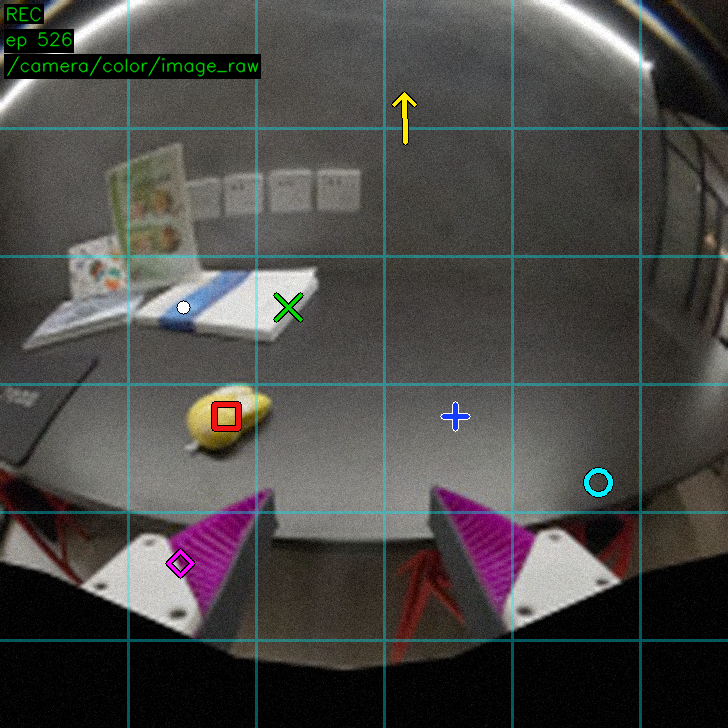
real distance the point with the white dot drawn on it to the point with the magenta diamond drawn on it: 21 inches.
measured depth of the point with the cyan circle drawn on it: 11 inches.
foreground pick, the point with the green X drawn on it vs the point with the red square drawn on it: The point with the red square drawn on it.
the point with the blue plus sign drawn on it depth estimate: 15 inches.
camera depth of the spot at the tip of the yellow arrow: 21 inches.
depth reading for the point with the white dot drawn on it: 21 inches.
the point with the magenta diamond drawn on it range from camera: 3 inches.
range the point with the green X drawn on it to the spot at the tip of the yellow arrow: 20 inches.
